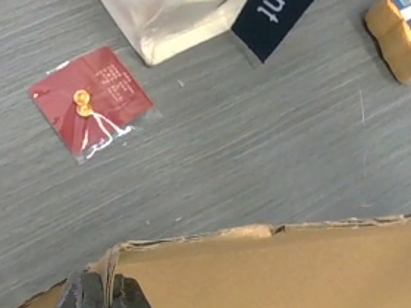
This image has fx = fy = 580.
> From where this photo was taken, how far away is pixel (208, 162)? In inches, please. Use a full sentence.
From the lens, pixel (208, 162) is about 16.3 in away.
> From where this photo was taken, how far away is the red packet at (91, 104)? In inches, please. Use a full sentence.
From the lens, the red packet at (91, 104) is about 15.6 in away.
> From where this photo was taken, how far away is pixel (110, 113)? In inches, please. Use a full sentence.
From the lens, pixel (110, 113) is about 15.7 in away.
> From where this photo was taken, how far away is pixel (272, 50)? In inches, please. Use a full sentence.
From the lens, pixel (272, 50) is about 17.3 in away.
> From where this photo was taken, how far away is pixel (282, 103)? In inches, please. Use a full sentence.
From the lens, pixel (282, 103) is about 17.8 in away.
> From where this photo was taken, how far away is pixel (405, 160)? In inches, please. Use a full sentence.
From the lens, pixel (405, 160) is about 18.3 in away.
